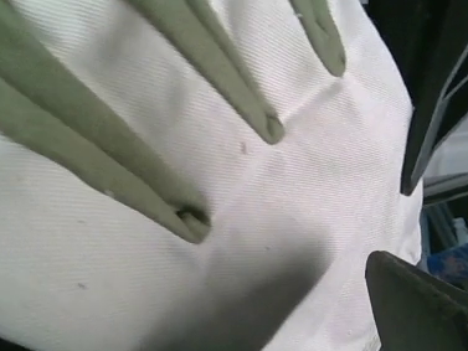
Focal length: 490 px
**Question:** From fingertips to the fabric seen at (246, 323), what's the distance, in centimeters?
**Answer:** 2.2 cm.

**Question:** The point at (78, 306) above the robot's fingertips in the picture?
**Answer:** No.

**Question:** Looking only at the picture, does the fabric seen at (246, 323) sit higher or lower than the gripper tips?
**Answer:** Lower.

